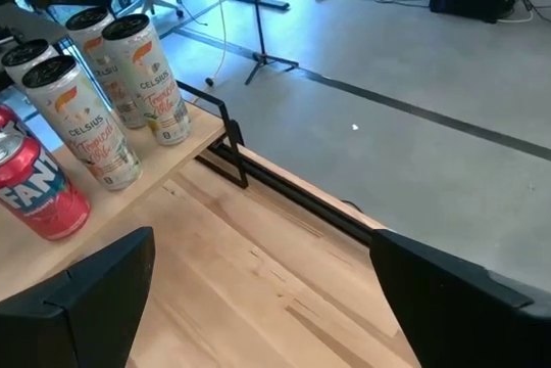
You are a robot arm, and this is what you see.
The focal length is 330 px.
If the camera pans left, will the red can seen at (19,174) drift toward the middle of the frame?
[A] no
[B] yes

[B]

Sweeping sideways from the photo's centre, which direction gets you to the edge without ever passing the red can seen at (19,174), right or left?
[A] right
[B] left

[A]

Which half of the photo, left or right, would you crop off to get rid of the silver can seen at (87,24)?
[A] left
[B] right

[A]

